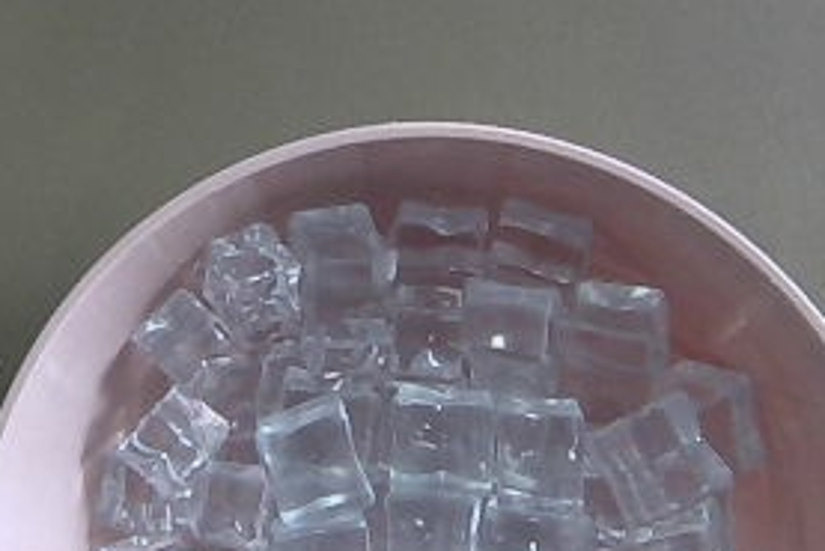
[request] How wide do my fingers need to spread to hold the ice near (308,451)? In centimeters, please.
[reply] 2.2 centimeters
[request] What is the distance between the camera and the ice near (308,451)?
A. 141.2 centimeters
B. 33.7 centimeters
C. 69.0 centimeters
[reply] B.
